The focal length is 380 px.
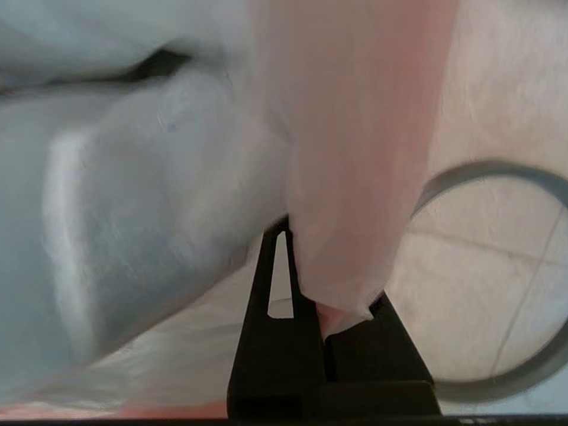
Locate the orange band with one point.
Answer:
(354, 178)

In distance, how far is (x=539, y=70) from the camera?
34.6 centimetres

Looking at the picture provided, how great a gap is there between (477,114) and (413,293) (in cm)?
18.0

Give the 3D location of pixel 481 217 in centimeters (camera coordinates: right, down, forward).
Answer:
(19.2, 0.4, 37.4)

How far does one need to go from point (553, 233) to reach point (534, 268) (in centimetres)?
3.9

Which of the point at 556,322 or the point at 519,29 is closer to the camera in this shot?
the point at 519,29

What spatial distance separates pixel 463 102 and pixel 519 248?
15.9 centimetres

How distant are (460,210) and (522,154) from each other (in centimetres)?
7.7

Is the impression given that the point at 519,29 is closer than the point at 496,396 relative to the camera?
Yes

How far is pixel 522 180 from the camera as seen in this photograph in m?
0.369

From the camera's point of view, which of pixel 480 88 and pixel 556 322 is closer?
pixel 480 88

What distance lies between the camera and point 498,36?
1.098 ft

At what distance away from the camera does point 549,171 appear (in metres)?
0.365

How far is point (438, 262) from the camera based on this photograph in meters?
0.382

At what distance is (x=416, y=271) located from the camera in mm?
382

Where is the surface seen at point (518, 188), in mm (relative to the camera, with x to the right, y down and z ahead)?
(225, -23, 371)

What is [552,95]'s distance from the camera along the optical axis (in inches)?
13.86

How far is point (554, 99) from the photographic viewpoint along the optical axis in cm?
35.3
